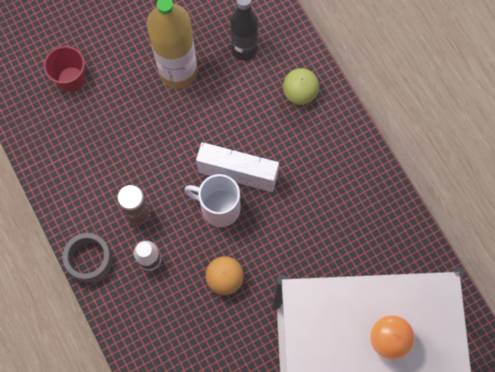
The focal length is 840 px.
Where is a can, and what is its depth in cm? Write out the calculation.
Position in the image: (134, 204)
Edges: (122, 210), (144, 199)
Size in pixels = √((144 − 122)² + (210 − 199)²) = 25 px
True size ≈ 4.9 cm
Distance = focal length × true size ÷ size in pixels = 840 × 4.9 ÷ 25 = 164.6 cm
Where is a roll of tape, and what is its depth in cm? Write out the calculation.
Position in the image: (76, 244)
Edges: (70, 240), (105, 275)
Size in pixels = √((105 − 70)² + (275 − 240)²) = 49 px
True size ≈ 10.3 cm
Distance = focal length × true size ÷ size in pixels = 840 × 10.3 ÷ 49 = 176.6 cm
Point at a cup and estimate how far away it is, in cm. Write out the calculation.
Position in the image: (66, 68)
Edges: (64, 46), (64, 90)
Size in pixels = 90 − 46 = 44 px
True size ≈ 9.5 cm
Distance = focal length × true size ÷ size in pixels = 840 × 9.5 ÷ 44 = 181.4 cm
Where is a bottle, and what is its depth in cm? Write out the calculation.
Position in the image: (147, 255)
Edges: (137, 261), (157, 249)
Size in pixels = √((157 − 137)² + (261 − 249)²) = 23 px
True size ≈ 4.7 cm
Distance = focal length × true size ÷ size in pixels = 840 × 4.7 ÷ 23 = 171.7 cm
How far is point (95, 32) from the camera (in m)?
1.941
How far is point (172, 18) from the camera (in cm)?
164.1
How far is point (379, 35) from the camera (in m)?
2.811
